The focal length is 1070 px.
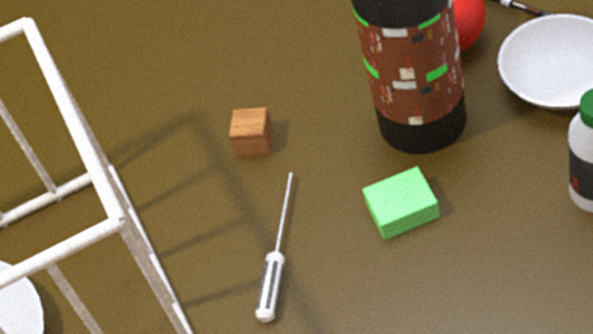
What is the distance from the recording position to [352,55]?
97.5 cm

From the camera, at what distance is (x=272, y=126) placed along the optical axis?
937 mm

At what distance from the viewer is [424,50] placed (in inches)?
31.27

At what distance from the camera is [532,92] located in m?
0.901

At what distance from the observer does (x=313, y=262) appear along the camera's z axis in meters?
0.848

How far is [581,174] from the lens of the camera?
793mm

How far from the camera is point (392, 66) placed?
0.809 meters

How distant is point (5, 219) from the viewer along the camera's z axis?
0.926m
